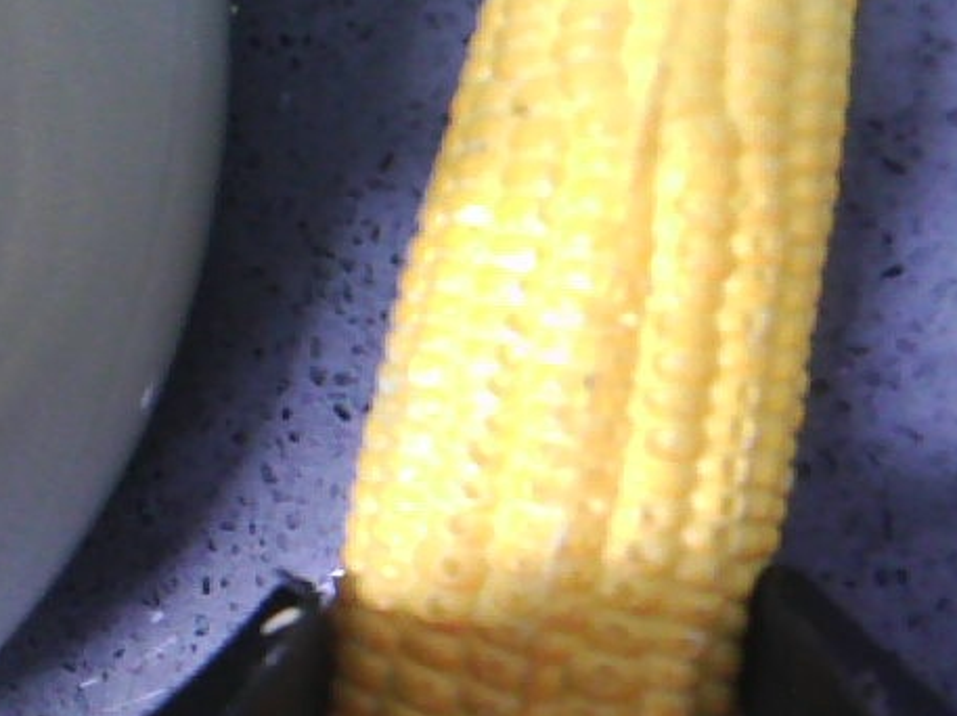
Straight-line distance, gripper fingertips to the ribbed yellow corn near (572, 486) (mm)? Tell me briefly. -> Right now, the ribbed yellow corn near (572, 486) is 29 millimetres from the gripper tips.
